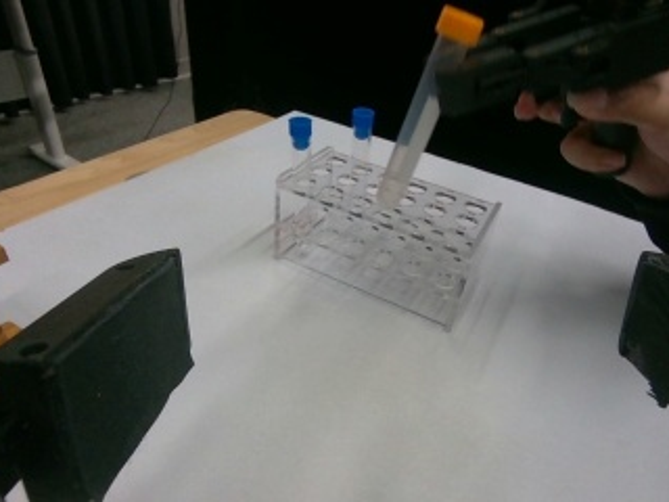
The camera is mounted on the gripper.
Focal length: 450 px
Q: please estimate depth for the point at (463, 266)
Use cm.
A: 29.0 centimeters
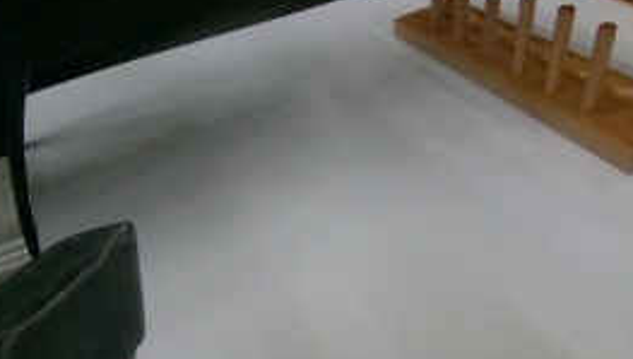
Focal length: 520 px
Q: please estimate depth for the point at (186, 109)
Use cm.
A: 41.3 centimeters
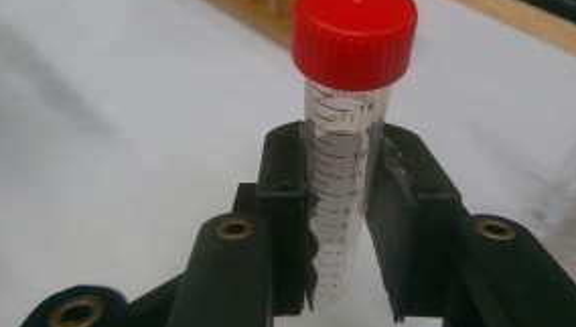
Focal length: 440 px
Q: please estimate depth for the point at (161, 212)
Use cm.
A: 25.2 centimeters
